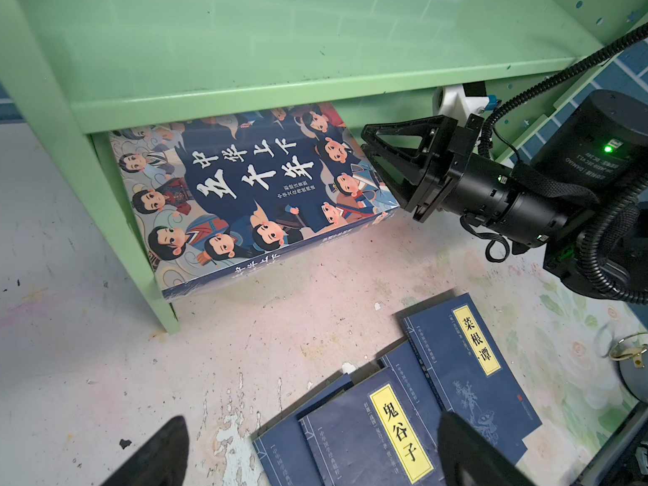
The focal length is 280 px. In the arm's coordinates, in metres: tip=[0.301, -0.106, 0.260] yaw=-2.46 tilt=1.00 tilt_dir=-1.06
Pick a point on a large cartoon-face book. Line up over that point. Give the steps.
Large cartoon-face book: pixel (242, 193)
Going straight down, the gripper lands at: (246, 432)
Error right in the picture ≈ -0.035 m
Error up in the picture ≈ 0.170 m
Picture right, in the arm's axes = (cos(yaw), sin(yaw)) = (cos(-2.46), sin(-2.46)) = (-0.777, -0.630)
Picture up, in the arm's axes = (-sin(yaw), cos(yaw)) = (0.630, -0.777)
Move = error right × picture right + error up × picture up = -0.035 × (-0.777, -0.630) + 0.170 × (0.630, -0.777) = (0.134, -0.110) m
Target = tip + move = (0.301, -0.106) + (0.134, -0.110) = (0.435, -0.216) m
Distance to move = √(0.134² + (-0.110)²) = 0.173 m
Lined up before the move (within 0.02 m)? 0.173 ≥ 0.02, so no
